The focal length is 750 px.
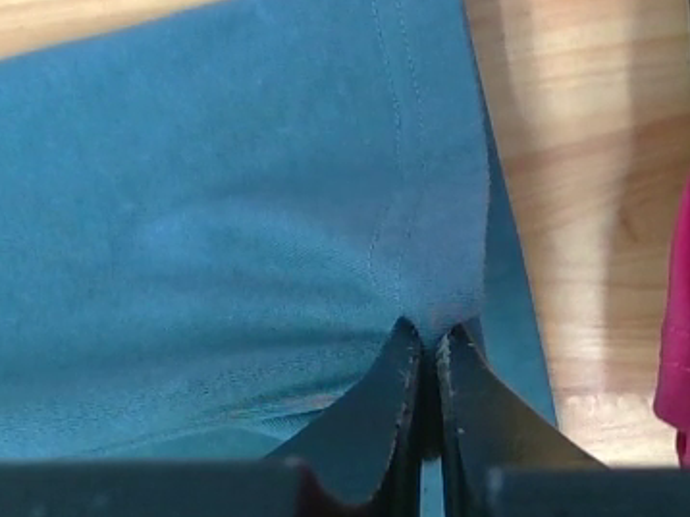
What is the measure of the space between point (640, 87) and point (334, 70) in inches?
3.07

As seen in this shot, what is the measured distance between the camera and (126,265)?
19.6 centimetres

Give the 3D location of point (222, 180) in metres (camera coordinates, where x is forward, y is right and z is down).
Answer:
(0.193, -0.030, -0.020)

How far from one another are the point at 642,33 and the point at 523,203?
53 millimetres

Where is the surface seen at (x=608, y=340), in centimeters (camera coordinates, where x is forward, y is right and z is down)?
(18.8, 6.8, 2.1)

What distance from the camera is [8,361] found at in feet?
0.667

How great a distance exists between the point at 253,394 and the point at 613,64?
122mm

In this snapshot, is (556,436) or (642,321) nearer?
(556,436)

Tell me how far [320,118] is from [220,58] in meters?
0.031

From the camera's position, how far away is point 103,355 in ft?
0.646

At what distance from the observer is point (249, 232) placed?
0.185m

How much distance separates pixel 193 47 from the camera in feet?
0.644

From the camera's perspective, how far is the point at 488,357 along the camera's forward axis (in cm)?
18.9

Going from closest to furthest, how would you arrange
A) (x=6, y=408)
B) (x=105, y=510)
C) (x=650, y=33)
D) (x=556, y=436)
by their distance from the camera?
(x=105, y=510), (x=556, y=436), (x=650, y=33), (x=6, y=408)

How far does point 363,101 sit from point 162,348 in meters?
0.079

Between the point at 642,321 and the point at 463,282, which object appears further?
the point at 642,321

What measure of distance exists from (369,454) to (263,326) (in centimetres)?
10.4

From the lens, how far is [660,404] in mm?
143

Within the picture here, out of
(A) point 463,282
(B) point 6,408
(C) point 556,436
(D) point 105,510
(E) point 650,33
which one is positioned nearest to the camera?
(D) point 105,510

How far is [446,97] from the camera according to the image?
0.588ft

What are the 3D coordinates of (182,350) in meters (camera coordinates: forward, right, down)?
(0.191, -0.039, 0.022)

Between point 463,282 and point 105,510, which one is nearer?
point 105,510

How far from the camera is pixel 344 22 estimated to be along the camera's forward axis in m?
0.188
